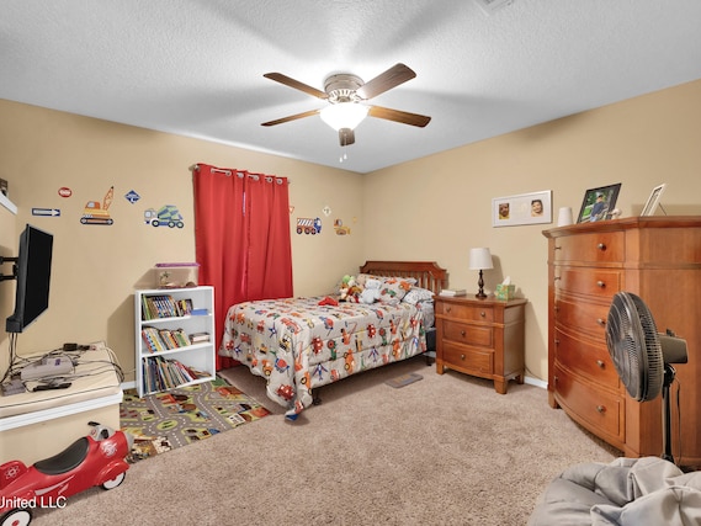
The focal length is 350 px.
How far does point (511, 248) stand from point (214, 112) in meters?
3.14

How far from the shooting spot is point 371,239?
5279mm

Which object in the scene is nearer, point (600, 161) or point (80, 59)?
point (80, 59)

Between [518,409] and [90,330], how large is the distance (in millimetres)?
3834

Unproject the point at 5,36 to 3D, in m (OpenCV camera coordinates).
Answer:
(-1.96, -1.29, 2.01)

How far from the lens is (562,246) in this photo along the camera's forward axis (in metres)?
2.68

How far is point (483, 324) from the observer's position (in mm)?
3309

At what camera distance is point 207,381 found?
11.8 ft

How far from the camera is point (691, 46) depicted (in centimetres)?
210

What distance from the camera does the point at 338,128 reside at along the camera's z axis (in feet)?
8.01

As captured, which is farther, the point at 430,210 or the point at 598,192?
the point at 430,210

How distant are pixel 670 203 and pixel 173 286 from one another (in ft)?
14.2

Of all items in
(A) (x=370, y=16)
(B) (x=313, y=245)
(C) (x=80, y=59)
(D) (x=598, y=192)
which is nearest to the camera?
(A) (x=370, y=16)

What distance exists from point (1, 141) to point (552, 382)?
4900 millimetres

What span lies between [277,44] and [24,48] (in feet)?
5.05

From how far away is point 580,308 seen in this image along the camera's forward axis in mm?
2437

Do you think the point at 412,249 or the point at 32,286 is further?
the point at 412,249

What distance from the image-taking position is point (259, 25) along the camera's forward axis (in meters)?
1.94

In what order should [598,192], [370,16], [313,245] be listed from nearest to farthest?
[370,16] → [598,192] → [313,245]

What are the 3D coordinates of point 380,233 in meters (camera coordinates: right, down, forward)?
(0.43, -0.43, 5.13)

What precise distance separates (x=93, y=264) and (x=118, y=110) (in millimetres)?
1402

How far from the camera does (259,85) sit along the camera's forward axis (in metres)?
2.60

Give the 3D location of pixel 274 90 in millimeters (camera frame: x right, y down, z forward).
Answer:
(-582, -1316, 2676)
